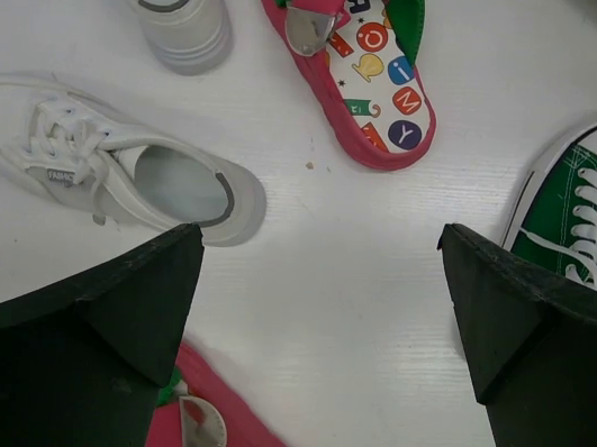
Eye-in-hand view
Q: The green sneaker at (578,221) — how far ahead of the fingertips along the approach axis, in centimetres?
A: ~11.4 cm
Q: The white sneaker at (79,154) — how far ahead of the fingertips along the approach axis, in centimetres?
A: ~11.4 cm
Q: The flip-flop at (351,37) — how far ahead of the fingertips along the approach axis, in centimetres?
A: ~24.0 cm
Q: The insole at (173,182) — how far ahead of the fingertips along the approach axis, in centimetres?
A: ~15.2 cm
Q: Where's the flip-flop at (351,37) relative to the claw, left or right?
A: Right
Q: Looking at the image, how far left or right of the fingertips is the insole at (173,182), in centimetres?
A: Left 13.2 cm
